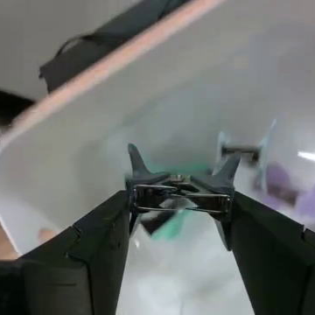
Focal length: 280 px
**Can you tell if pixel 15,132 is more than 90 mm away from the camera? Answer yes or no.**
yes

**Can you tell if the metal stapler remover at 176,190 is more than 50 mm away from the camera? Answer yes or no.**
yes

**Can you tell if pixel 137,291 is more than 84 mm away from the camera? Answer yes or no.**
yes

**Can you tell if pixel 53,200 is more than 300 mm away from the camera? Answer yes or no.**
no

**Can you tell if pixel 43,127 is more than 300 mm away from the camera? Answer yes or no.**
no

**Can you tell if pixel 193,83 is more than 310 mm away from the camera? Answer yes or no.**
no

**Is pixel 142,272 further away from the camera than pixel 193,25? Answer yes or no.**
yes

